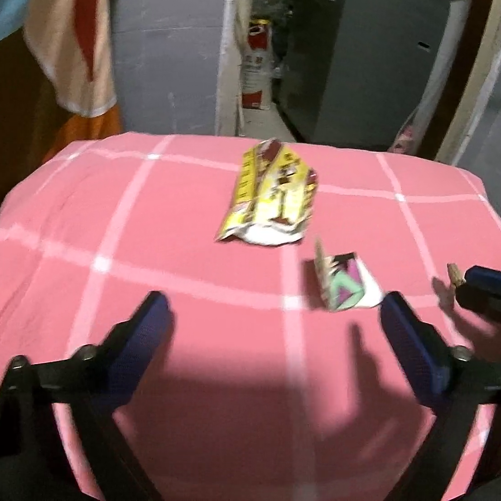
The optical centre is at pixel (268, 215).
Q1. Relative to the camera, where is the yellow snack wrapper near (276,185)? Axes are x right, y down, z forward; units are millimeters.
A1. [3, -21, 183]

